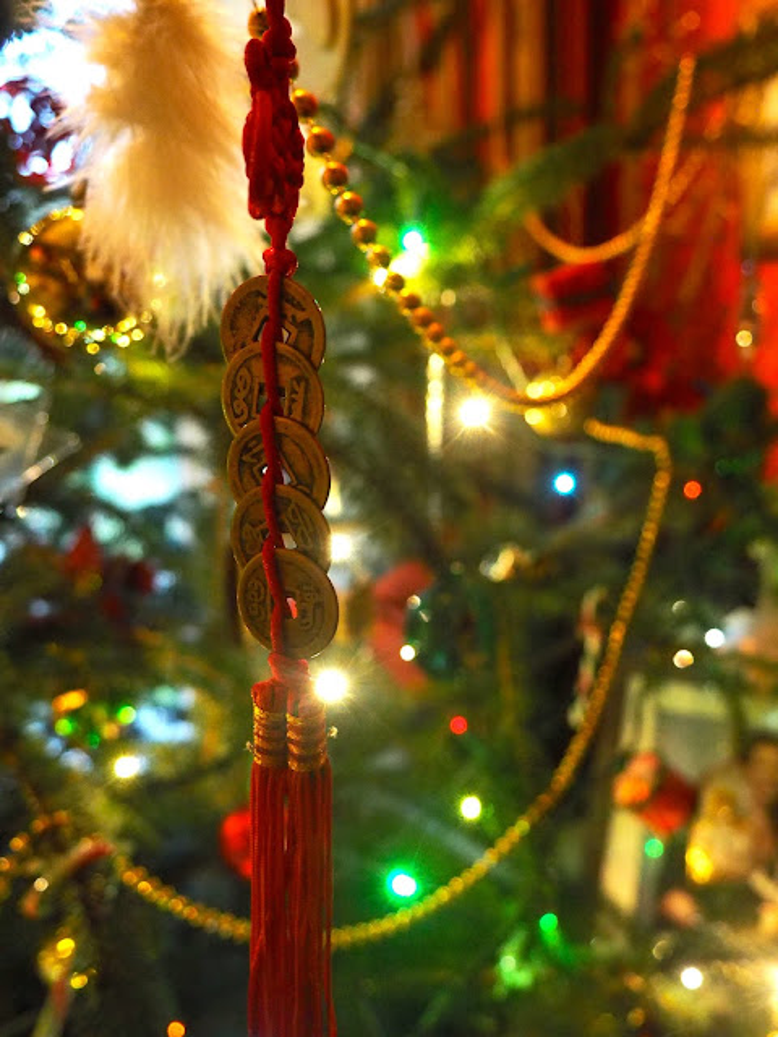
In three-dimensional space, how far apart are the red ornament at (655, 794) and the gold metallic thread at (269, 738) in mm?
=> 257
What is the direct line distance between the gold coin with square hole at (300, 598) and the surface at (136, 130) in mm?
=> 137
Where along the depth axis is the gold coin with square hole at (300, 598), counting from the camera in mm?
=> 245
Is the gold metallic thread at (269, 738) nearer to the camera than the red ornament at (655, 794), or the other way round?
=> gold metallic thread
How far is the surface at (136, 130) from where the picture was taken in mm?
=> 292
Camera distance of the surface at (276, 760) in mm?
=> 251
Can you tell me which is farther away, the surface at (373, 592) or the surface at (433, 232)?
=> surface at (373, 592)
